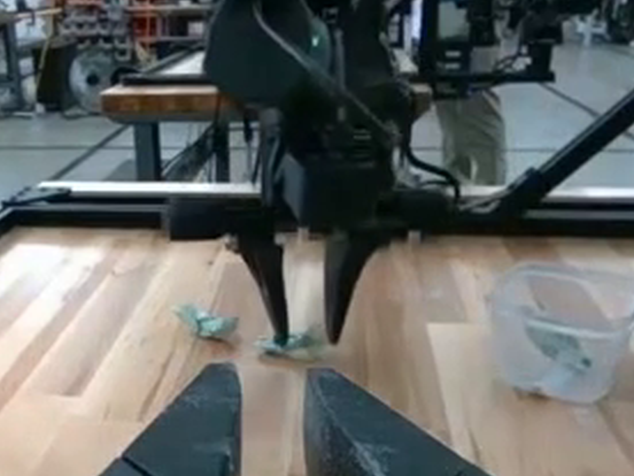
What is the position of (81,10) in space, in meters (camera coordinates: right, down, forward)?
(-1.396, -1.345, 4.312)

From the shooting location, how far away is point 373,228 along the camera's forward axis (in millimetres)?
493

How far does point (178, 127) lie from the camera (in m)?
2.097

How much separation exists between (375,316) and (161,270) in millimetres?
199

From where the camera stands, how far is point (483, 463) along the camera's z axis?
0.404 meters

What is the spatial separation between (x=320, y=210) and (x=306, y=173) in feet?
0.075

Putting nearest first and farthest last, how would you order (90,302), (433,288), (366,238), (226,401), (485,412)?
(226,401) → (485,412) → (366,238) → (90,302) → (433,288)

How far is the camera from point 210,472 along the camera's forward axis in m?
0.071

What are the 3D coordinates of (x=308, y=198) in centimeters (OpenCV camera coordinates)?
(-0.6, -2.2, 42.4)

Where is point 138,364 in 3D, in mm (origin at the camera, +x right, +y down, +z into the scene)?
(-121, 85, 489)

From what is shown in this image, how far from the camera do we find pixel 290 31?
1.336ft

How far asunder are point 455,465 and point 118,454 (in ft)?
1.163

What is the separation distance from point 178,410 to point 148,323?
1.573 feet

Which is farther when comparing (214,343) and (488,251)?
(488,251)

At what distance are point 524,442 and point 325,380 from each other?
0.354 metres

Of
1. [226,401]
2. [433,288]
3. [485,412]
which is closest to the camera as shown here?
[226,401]

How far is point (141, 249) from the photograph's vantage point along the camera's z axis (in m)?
0.700

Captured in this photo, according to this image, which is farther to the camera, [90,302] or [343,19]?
[90,302]

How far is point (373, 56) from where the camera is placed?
0.472 meters

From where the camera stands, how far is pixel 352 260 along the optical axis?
499 mm

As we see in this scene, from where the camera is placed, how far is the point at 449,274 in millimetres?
656

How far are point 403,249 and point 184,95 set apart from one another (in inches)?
42.98

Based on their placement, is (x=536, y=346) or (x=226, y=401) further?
(x=536, y=346)
